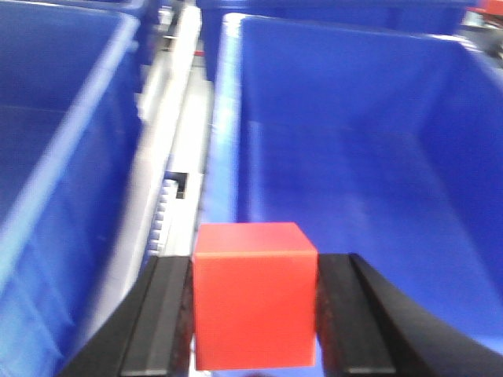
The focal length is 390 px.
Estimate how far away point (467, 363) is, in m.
0.061
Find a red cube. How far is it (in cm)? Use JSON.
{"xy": [255, 269], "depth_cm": 10.0}
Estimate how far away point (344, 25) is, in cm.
55.4
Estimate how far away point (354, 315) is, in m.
0.085
